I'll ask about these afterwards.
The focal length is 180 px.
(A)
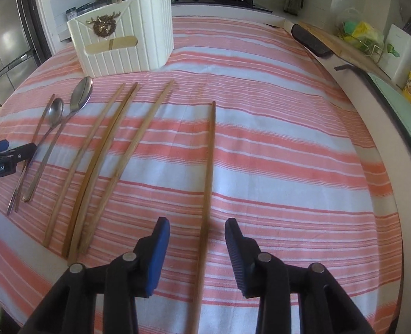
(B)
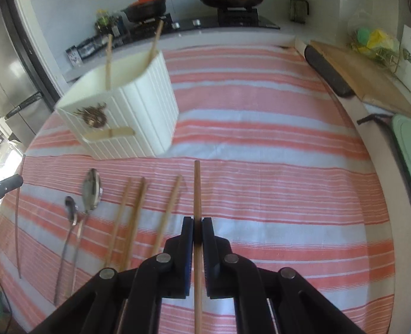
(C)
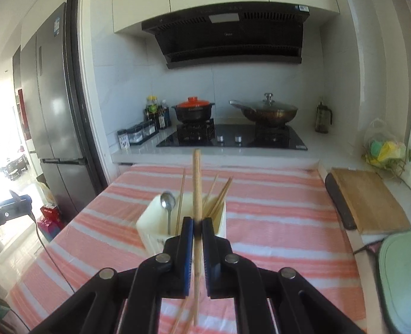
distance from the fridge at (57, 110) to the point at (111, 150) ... 0.49 metres
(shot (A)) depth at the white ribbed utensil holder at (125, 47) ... 0.21 metres
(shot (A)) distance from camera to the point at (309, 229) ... 0.13 metres
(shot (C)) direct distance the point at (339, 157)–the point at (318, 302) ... 0.85 metres
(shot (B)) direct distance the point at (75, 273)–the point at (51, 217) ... 0.12 metres
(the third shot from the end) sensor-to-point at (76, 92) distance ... 0.20 metres
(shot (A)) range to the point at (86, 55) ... 0.21 metres
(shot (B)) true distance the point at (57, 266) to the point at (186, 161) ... 0.26 metres
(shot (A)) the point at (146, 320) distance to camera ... 0.09 metres
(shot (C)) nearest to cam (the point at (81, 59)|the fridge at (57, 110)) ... The point at (81, 59)
